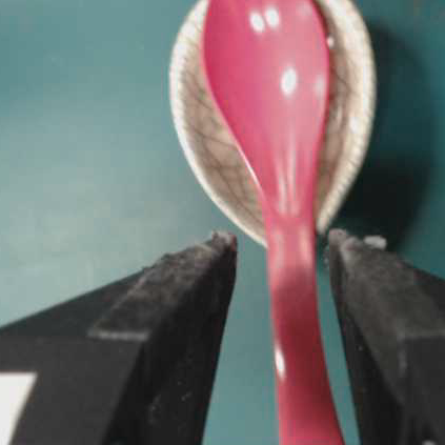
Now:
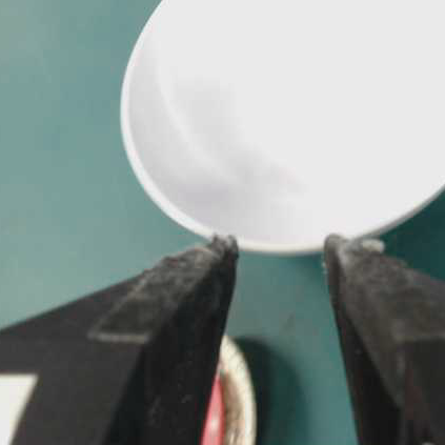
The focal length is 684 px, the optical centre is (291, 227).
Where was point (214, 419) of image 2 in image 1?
[317, 96]
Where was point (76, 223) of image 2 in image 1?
out of view
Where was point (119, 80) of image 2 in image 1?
out of view
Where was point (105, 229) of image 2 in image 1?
out of view
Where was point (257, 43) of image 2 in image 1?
out of view
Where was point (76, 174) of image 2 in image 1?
out of view
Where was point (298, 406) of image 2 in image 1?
[421, 109]
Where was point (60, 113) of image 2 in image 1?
out of view
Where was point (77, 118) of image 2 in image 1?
out of view
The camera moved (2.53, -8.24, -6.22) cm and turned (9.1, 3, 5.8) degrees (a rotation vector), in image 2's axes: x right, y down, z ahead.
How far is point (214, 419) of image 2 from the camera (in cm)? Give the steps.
Same point in image 1: (317, 96)
Lens distortion: small
Corrected for the turn = (317, 96) rotated by (-9.1, -3, -5.8) degrees = (273, 206)
Shift in y = 206 − 419 = -213 px
Pixels from centre = 206 − 227 = -21 px
Depth = (focal length × move down − pixels from centre × move ahead) / shift = (684 × (-8.24) − (-21) × (-6.22)) / (-213) = (-5636.16 − 130.62) / (-213) = -5766.78 / (-213) = 27.1 cm
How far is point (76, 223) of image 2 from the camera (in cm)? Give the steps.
Same point in image 1: out of view, so can't triangulate
Depth ≈ 35.2 cm
